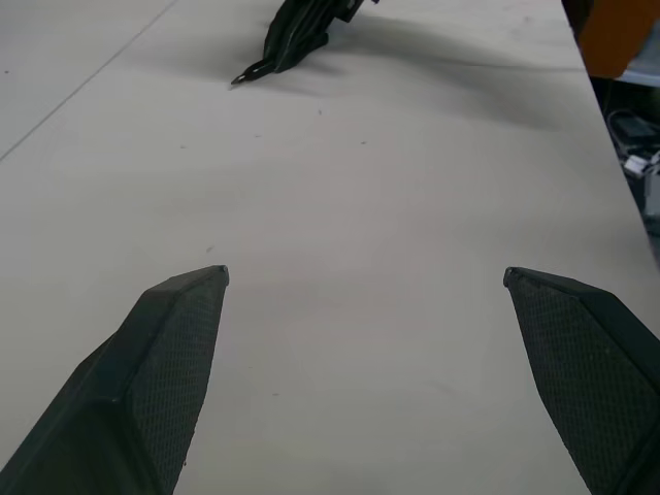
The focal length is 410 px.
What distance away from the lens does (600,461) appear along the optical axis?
6.7 cm

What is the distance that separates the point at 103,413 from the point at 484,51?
407 millimetres

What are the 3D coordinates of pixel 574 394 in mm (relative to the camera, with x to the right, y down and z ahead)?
(45, 27, 74)

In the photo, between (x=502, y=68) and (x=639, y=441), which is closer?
(x=639, y=441)

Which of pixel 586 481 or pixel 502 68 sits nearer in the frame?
pixel 586 481

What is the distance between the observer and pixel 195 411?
7.9cm

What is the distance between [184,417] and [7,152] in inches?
11.52

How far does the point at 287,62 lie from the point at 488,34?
20.6 cm

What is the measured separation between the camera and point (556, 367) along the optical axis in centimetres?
8.0

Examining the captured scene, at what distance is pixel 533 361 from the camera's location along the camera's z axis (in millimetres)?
90

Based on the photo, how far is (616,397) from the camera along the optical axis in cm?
6.4

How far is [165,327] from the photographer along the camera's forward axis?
68 millimetres

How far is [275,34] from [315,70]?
41 mm

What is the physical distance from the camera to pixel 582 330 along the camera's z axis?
0.07 metres

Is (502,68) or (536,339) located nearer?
(536,339)

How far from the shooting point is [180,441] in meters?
0.07

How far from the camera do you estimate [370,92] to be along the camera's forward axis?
31.1 cm

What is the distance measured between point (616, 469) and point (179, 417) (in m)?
0.07

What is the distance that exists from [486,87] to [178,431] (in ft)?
1.11

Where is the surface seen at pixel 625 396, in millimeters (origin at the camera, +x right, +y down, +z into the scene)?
(46, 23, 62)

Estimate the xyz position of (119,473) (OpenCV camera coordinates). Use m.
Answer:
(-0.030, 0.033, 0.058)

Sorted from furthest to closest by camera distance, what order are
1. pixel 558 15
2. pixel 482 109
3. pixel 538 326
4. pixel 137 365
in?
pixel 558 15 > pixel 482 109 > pixel 538 326 > pixel 137 365

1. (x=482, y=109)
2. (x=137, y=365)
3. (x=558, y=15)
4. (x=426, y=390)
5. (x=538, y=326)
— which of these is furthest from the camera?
(x=558, y=15)
